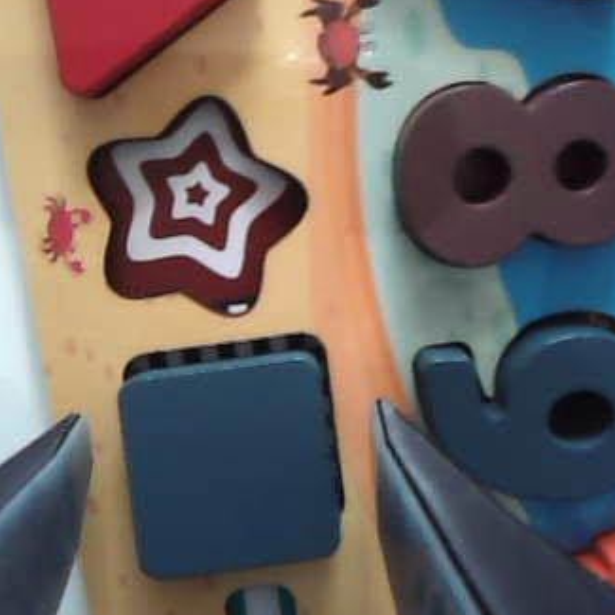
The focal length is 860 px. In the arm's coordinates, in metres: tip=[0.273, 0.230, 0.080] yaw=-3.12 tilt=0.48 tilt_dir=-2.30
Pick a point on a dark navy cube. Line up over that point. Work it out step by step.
Dark navy cube: pixel (233, 462)
Spot straight below the gripper: (228, 432)
Error right in the image: about 0.001 m
Error up in the image: about -0.005 m
Image right, in the arm's axes = (cos(yaw), sin(yaw)) = (cos(-3.12), sin(-3.12)) = (-1.000, -0.022)
Image up, in the arm's axes = (-sin(yaw), cos(yaw)) = (0.022, -1.000)
Move = error right * image right + error up * image up = 0.001 * (-1.000, -0.022) + (-0.005) * (0.022, -1.000) = (-0.001, 0.005) m
Target = tip + move = (0.273, 0.230) + (-0.001, 0.005) = (0.272, 0.235) m
Distance to move = sqrt((-0.001)^2 + 0.005^2) = 0.005 m
Lined up to begin with (within 0.02 m)? 0.005 < 0.02, so yes
